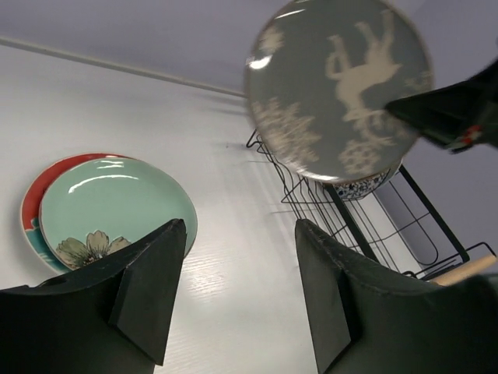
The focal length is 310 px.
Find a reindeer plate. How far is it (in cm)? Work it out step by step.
Position in the image: (329, 61)
Edge pixels: (246, 91), (419, 91)
Span in the image = 419 − 246 = 173 px
True span ≈ 19.6 cm
Depth = focal length × true span / span in the image = 310 × 19.6 / 173 = 35.1 cm
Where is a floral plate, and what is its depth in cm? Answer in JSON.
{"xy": [107, 202], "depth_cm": 41.1}
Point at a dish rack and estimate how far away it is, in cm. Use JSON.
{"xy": [393, 245], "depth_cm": 77.1}
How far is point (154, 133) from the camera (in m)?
0.567
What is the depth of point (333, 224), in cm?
69.2
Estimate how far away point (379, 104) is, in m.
0.346
